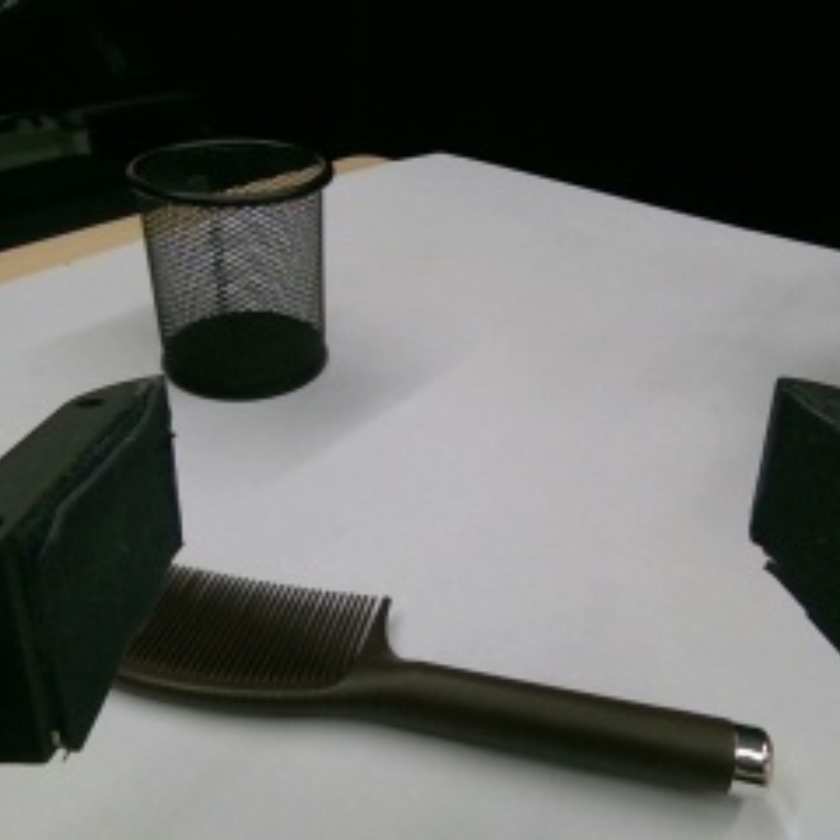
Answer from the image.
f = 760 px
[request] With y measured downward from the top of the image, whose center has the higher y number, the handle at [659, 743] or the cup at [236, 260]?
[reply] the handle
[request] If the photo were a map with north at the top, would the cup at [236, 260] be south of the handle at [659, 743]?
[reply] no
[request] Imagine walking toward the camera from a point far beyond both objects along its line of sight. Which would you reach first, the cup at [236, 260] or the handle at [659, 743]?
[reply] the cup
[request] Starting at the cup at [236, 260] and applying the offset to the handle at [659, 743] twice, on which side of the handle at [659, 743] do you land, right or left?
[reply] right
[request] In a left-right mirrored copy of the photo, which side of the handle at [659, 743] is the comb at [253, 645] on, right or left?
[reply] right
[request] If the comb at [253, 645] were pushed sideways toward the image's middle, would it go right or left?
[reply] right
